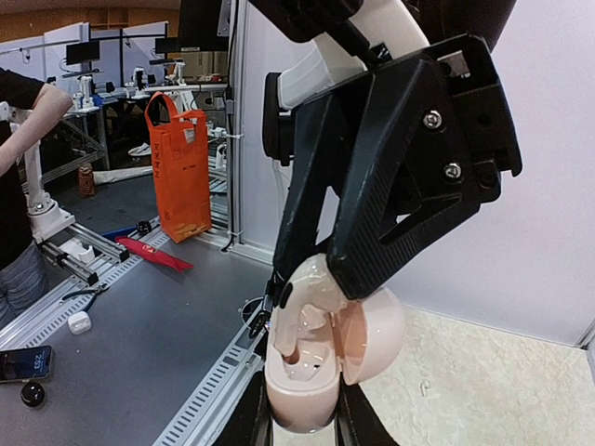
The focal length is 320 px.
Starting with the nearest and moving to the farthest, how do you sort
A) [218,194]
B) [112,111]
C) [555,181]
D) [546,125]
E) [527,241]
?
[546,125] < [555,181] < [527,241] < [218,194] < [112,111]

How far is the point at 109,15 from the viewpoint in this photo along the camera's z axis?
3.742 metres

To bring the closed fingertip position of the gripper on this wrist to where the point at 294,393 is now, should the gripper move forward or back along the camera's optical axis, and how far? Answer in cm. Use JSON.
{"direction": "back", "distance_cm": 2.3}

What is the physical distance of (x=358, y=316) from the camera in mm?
82

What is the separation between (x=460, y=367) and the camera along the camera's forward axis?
534 millimetres

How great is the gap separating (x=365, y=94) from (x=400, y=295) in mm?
705

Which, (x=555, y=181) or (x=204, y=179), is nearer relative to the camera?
(x=555, y=181)

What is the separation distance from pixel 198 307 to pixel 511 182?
692 millimetres

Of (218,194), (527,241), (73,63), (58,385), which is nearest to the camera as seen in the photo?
(58,385)

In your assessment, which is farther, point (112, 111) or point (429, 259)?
point (112, 111)

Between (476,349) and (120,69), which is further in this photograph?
(120,69)

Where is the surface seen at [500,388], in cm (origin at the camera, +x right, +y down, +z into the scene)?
(40.0, 33.1, 47.9)

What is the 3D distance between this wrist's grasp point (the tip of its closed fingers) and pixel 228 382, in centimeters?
46.8

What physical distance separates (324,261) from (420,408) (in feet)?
1.749

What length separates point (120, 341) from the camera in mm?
520

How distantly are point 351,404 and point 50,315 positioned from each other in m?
0.745

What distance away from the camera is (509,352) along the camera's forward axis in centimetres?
55.8

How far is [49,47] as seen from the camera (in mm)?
2470

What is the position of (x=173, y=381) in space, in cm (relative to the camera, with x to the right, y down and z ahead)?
(-21.6, 27.5, 47.1)

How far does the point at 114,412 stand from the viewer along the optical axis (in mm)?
395

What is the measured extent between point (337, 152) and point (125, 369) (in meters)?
0.565

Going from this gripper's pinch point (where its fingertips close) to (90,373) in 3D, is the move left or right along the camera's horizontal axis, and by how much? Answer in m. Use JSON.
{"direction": "left", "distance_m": 0.379}

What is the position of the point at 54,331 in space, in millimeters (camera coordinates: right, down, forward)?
(-512, 230, 500)

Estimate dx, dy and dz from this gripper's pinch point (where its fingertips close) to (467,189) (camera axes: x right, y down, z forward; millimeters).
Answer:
(61, -65, 12)

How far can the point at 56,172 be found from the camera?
2.593 meters

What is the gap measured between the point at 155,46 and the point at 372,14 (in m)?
4.291

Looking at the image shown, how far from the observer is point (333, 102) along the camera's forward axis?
4.75 inches
